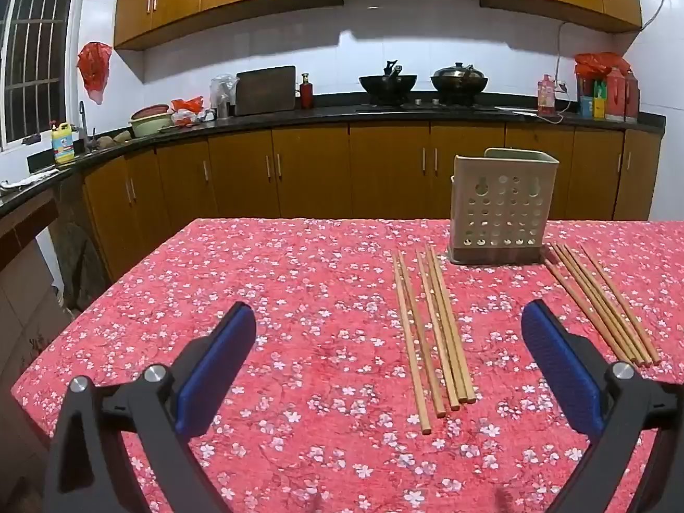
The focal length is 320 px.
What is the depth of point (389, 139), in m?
1.492
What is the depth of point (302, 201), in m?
1.590
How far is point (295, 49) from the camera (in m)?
1.839
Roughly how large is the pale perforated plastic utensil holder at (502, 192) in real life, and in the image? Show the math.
Physical span ≈ 16.1 cm
Opposite edges: (499, 264), (506, 148)
Apparent span = √((506 - 499)² + (264 - 148)²) = 116 px
